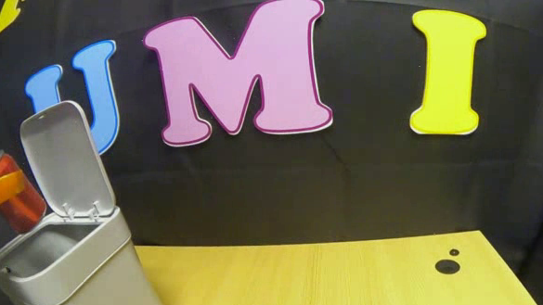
Operator: how much further back is point column 162, row 138 compared to the wooden table @ column 340, row 302
Roughly is fine. Don't use digits.
Robot: One hundred forty-nine millimetres
Operator: Tell me which of point column 293, row 270 and the bin @ column 84, row 298 sits nearer to the lens.
Robot: The bin @ column 84, row 298
Operator: camera to point column 537, row 288 distance pls
Roughly is fine. Don't use digits.
Robot: Five hundred fifty-three millimetres
